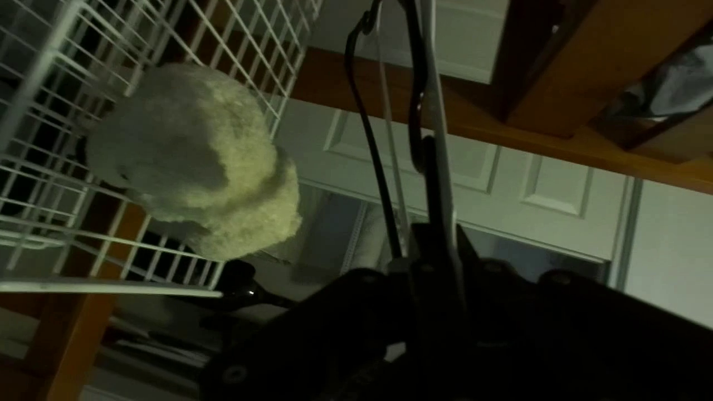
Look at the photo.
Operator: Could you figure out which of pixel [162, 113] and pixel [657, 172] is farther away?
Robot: The more distant is pixel [657, 172].
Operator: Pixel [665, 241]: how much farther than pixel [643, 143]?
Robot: My estimate is 88.9 centimeters.
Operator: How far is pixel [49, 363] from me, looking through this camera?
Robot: Looks like 56.3 centimeters.
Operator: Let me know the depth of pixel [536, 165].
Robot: The depth is 157.6 centimeters.
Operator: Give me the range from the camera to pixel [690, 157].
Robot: It's about 53.8 centimeters away.
